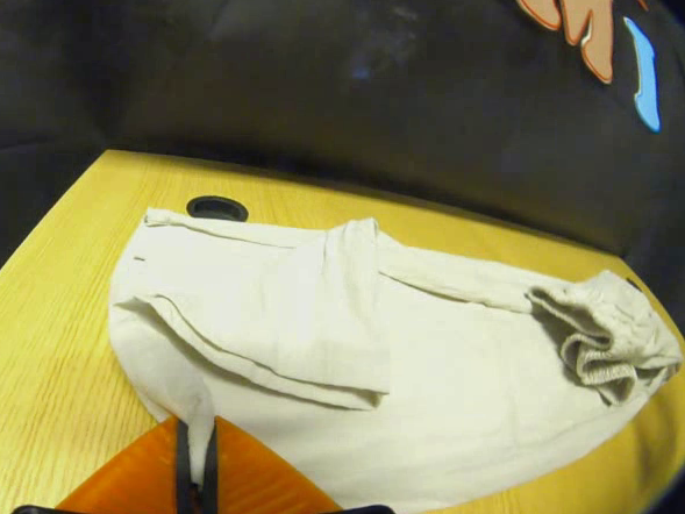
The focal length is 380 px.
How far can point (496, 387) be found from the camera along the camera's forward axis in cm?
22.3

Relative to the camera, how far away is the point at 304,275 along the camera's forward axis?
246 millimetres

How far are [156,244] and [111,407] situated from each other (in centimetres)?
13.8

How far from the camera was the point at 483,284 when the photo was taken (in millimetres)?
320

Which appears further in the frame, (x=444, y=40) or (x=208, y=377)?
(x=444, y=40)

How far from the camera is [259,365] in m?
0.17

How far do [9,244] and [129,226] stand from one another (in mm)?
220

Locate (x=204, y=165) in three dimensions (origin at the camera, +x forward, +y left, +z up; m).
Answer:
(0.395, 0.153, 0.122)

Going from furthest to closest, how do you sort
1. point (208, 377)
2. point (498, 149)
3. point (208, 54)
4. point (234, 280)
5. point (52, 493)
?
point (498, 149)
point (208, 54)
point (234, 280)
point (208, 377)
point (52, 493)

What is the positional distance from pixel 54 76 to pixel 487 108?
481mm

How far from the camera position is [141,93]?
12.06 inches

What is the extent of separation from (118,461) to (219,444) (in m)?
0.04

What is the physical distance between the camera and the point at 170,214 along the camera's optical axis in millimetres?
260

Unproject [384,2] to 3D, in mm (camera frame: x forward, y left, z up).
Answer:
(282, -70, 269)

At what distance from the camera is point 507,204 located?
20.54 inches

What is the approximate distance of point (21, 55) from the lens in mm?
206

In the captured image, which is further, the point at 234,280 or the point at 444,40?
the point at 444,40

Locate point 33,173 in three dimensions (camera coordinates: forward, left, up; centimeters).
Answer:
(29.6, 33.0, 11.3)

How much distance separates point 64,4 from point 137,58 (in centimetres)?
10.5

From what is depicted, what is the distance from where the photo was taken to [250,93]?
1.103 ft

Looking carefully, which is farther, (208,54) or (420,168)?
(420,168)

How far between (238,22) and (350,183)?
25.1 centimetres

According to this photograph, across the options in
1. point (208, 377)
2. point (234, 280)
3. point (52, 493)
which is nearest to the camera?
point (52, 493)
